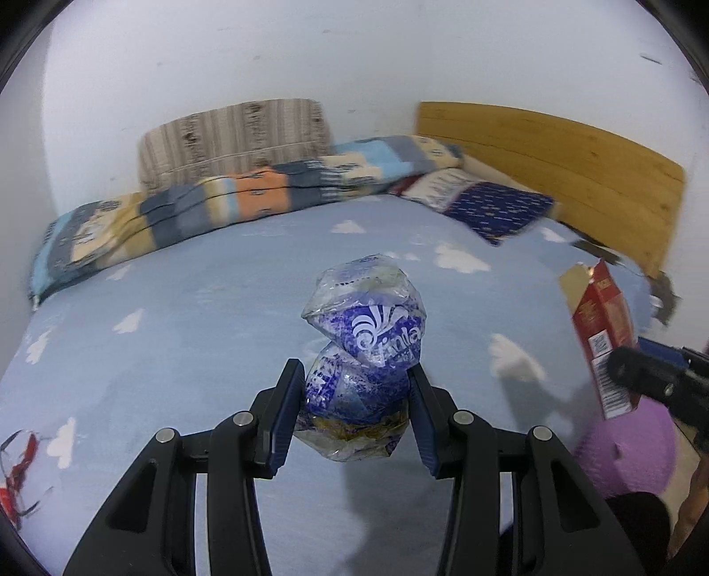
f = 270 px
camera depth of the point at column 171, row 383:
310 mm.
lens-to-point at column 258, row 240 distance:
695 mm.
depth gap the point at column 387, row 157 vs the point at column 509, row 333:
515 mm.
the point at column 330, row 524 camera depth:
188 mm.
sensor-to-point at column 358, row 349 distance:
95 mm.
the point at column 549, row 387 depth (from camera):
293 mm.
